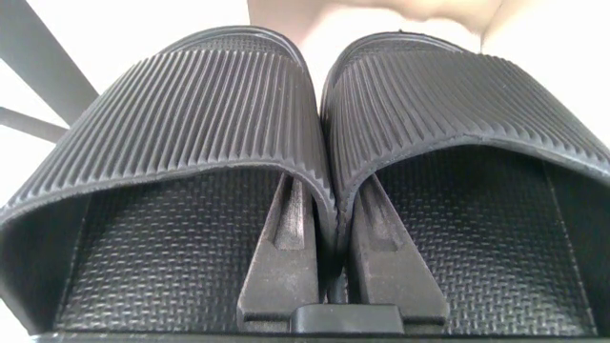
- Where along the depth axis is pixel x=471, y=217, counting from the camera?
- 11.9 centimeters
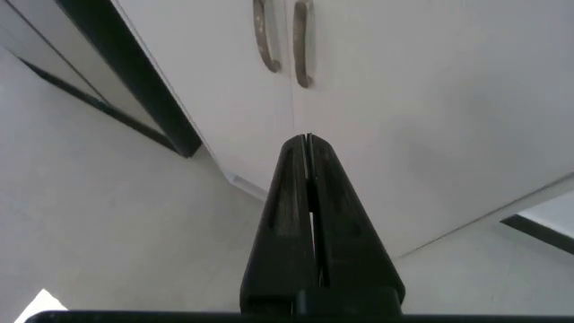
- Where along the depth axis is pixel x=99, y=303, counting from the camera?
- 86.6 centimeters
